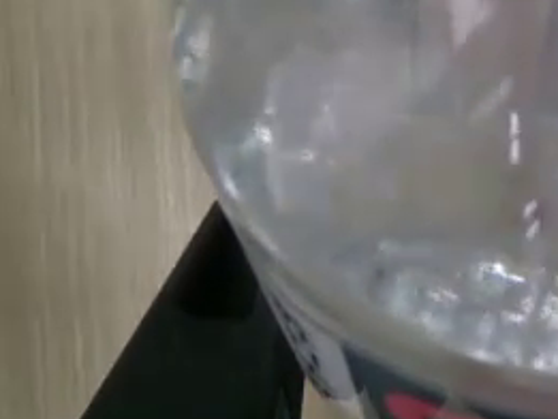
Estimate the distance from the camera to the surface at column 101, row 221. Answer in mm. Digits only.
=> 390
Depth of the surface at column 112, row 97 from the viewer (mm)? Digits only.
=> 394
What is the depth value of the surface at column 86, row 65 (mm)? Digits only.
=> 390
